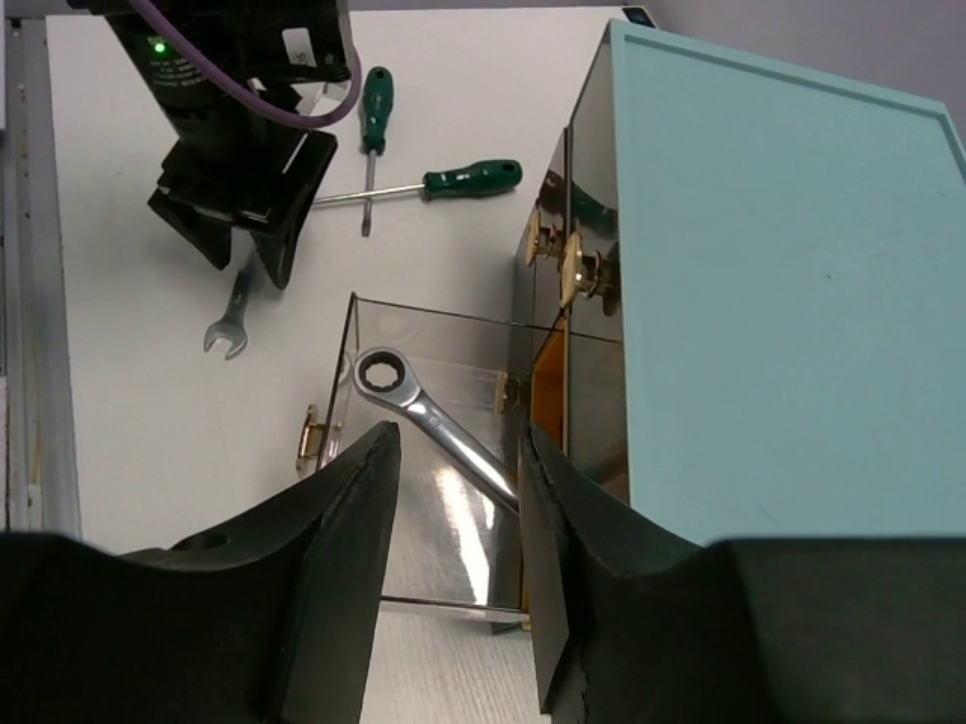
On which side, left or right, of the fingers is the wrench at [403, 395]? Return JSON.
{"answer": "left"}
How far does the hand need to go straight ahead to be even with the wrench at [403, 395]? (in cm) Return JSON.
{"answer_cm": 13.6}
